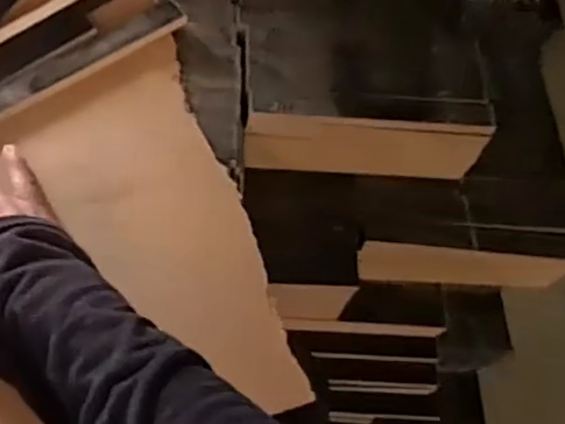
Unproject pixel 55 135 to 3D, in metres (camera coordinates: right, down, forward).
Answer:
(-0.152, -0.051, 0.467)

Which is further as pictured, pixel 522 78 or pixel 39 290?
pixel 522 78

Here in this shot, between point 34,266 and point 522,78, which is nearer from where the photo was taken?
point 34,266

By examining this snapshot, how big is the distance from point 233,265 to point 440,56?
0.780ft

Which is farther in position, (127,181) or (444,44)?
(444,44)

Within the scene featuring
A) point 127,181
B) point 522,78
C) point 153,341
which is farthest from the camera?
point 522,78

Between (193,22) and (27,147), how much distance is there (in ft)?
0.53

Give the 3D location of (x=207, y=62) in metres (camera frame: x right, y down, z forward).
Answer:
(-0.056, -0.110, 0.526)

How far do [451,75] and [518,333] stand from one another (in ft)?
2.58

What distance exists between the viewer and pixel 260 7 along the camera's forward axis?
1.822 ft

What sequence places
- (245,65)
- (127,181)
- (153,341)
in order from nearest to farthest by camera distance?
(153,341) < (127,181) < (245,65)

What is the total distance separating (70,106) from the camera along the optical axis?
1.566ft

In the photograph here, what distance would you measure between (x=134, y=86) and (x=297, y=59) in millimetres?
123

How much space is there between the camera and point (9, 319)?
359mm

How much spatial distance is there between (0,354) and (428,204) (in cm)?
36.0

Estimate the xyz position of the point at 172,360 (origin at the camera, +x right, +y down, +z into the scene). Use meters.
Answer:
(-0.053, 0.070, 0.337)

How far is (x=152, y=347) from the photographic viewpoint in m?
0.34

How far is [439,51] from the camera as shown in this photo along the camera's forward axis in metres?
0.56

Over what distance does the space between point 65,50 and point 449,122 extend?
0.28m

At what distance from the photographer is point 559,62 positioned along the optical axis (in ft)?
5.23

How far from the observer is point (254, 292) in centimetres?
44.1

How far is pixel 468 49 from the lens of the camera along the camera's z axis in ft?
1.80

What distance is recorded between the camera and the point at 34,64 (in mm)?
485
